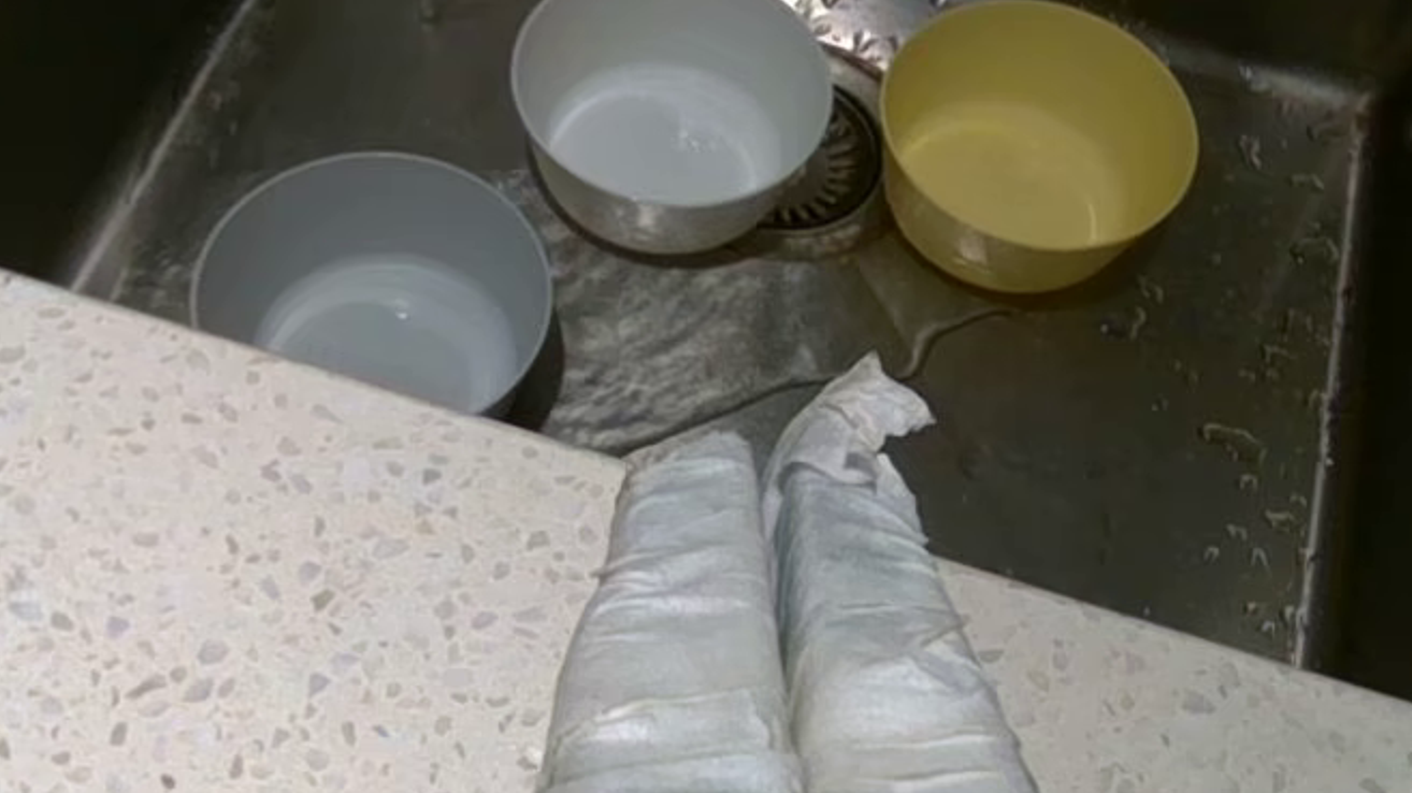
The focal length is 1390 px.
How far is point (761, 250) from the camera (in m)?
0.542
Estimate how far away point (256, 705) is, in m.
0.223
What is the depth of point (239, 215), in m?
0.488
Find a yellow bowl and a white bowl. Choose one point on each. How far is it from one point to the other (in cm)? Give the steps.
Yellow bowl: pixel (1034, 110), depth ≈ 55.5 cm
White bowl: pixel (375, 271), depth ≈ 52.0 cm
Offset in the image plane ≈ 26.9 cm
Depth offset = 55.5 - 52.0 = 3.5 cm
Straight-line distance = √(offset in the image plane² + depth offset²) = √(26.9² + 3.5²) = 27.1 cm
